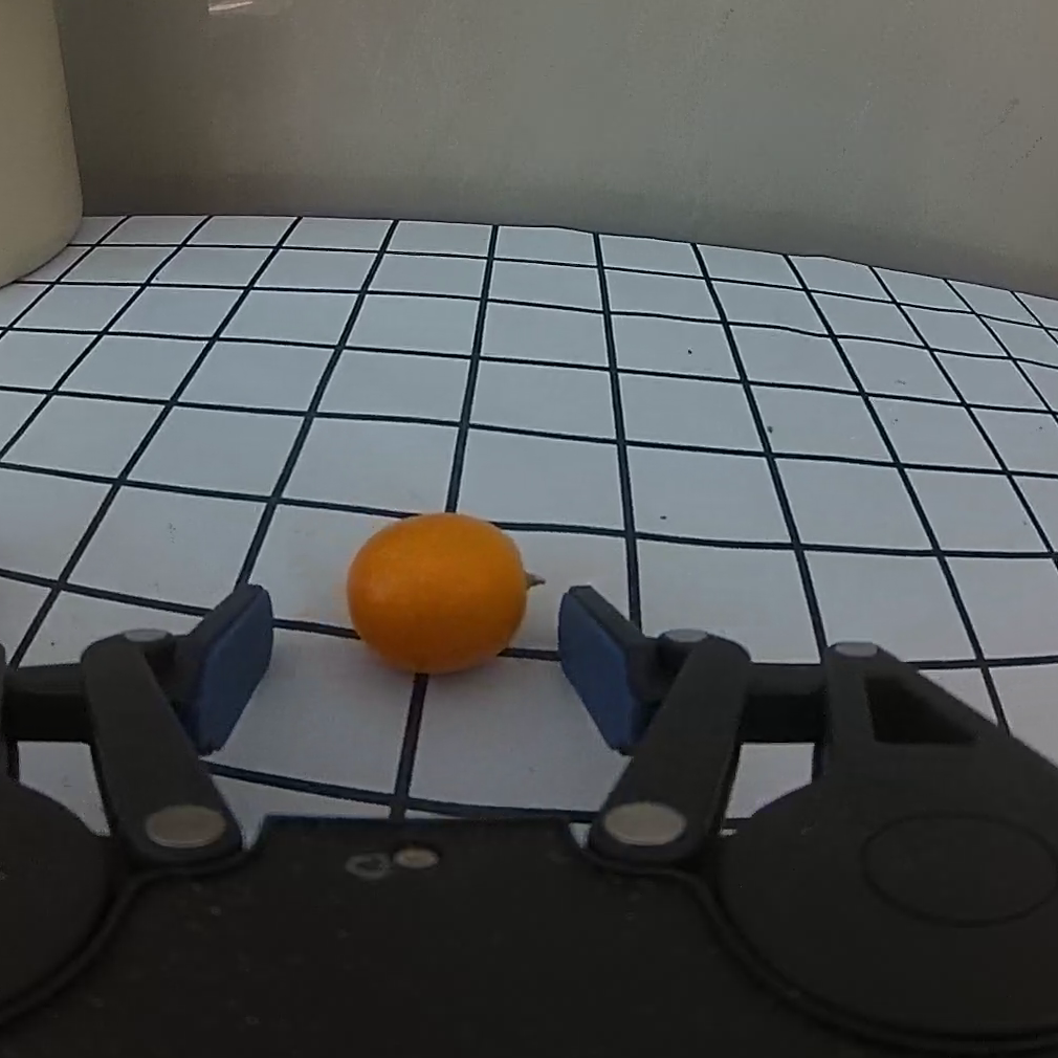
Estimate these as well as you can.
How far away does the wrinkled orange fruit @ 434,583 sit from the point where this was shot? I need it in inches.
5.8 in

What's the wrinkled orange fruit @ 434,583's width? I need it in inches.
1.4 in

